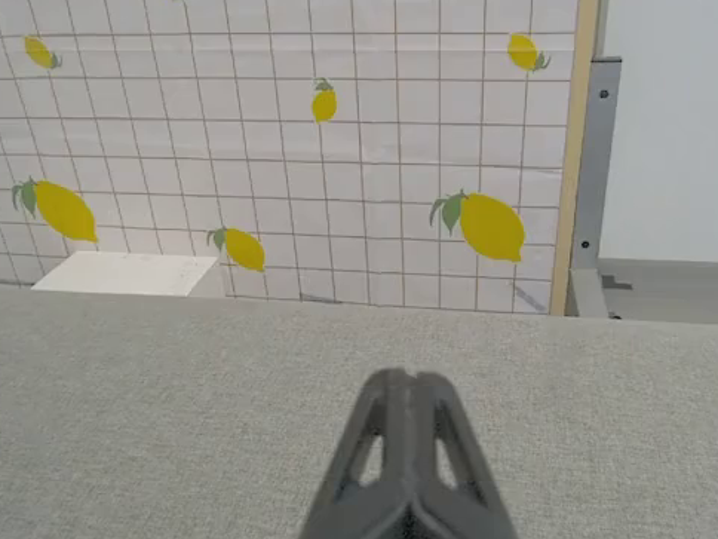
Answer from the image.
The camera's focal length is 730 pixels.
Next: depth of the spot at pixel (57, 220) minus depth of the spot at pixel (482, 132). (in cm) Digits only. 19
How far away does the spot at pixel (143, 275) sit from the point where this was shot (cm)? Digits only. 100
Depth to the spot at pixel (408, 159), please. (in cm) Digits only. 91
How much distance separates the camera from the spot at pixel (675, 205) (cm)? Digits only. 103
Checking: how far is the spot at pixel (175, 126) from my camera right now (cm)? Digits only. 95
Report the depth value at the spot at pixel (620, 158). (in cm) Digits only. 102
